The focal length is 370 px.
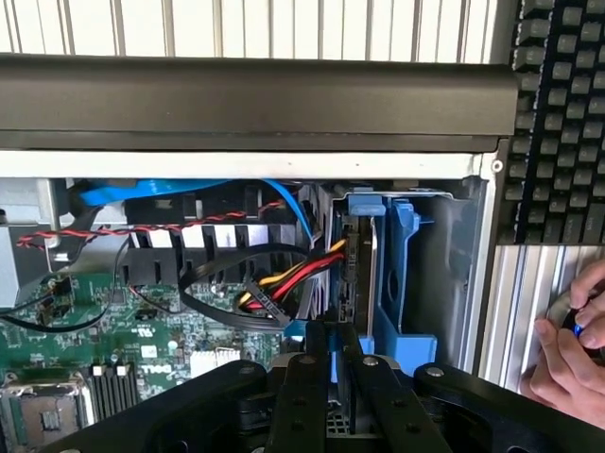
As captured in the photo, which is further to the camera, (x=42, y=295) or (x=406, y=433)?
(x=42, y=295)

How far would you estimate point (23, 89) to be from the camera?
0.472ft

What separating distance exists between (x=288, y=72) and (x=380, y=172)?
0.183ft

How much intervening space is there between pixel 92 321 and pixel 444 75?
12.70 inches

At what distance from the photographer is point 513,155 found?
30.2cm

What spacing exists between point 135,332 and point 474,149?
1.024 ft

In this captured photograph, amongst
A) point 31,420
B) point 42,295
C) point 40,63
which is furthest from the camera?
point 31,420

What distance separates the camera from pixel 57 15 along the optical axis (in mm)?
291

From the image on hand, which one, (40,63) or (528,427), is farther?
(40,63)

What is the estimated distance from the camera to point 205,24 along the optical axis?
30.1 cm

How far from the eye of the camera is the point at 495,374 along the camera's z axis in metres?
0.391

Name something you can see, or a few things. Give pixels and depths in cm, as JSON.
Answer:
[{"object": "keyboard", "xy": [558, 113], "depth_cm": 29.5}, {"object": "disk", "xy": [358, 269], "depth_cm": 18.7}]

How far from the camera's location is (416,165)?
0.159 m

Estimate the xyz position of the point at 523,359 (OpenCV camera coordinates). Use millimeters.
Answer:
(234, 136, 389)

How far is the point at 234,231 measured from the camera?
234 millimetres

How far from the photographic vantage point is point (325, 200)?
199 mm

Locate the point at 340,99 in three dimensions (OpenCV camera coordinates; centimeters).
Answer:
(1.6, -5.3, 15.0)

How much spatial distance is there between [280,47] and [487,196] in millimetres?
222
